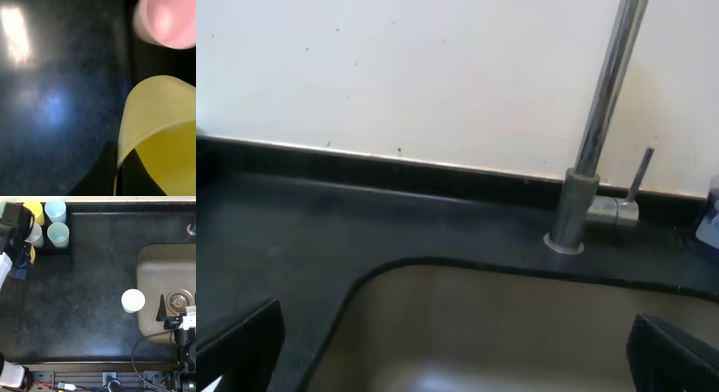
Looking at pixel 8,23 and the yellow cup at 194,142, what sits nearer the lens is the yellow cup at 194,142.
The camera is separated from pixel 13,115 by 257 mm.
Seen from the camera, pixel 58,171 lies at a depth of 281 mm.
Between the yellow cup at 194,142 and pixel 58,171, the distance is 224 mm.
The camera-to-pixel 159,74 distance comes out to 250 mm.
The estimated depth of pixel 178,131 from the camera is 132 mm.
